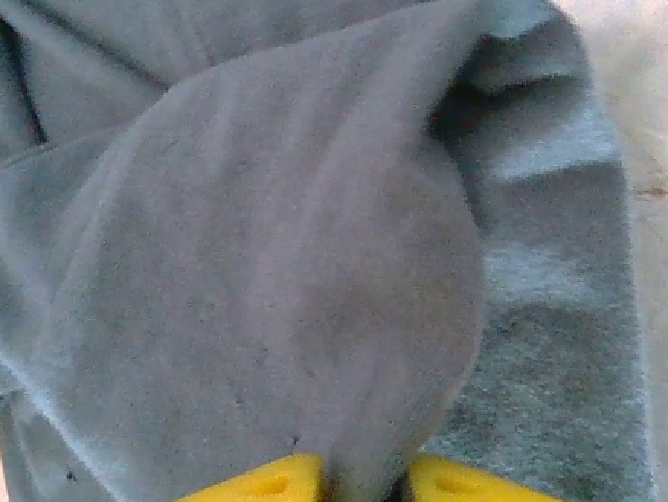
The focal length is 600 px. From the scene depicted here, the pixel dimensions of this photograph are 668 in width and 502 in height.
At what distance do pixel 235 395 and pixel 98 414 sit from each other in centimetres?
3.4

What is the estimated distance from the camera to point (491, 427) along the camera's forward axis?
0.312 ft

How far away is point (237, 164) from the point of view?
11.6 centimetres

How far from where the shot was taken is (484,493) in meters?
0.074

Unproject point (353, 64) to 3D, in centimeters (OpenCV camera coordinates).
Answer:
(0.3, -3.2, 10.2)

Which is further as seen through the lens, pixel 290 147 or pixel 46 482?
pixel 46 482

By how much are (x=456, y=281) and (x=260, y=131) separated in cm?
4.9

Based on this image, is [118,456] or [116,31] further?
[116,31]

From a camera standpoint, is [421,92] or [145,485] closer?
[421,92]

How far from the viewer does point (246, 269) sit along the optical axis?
114 millimetres

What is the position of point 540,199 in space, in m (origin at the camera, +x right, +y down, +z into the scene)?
(0.033, -0.008, 0.095)

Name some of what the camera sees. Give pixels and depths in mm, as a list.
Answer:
- t-shirt [221,272]: 117 mm

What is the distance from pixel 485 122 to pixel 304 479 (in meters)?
0.062

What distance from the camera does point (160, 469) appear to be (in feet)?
0.395

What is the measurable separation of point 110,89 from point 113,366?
0.301 ft

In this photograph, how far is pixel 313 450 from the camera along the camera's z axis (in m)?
0.091

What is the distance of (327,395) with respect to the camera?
97 mm

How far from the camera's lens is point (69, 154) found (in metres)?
0.166
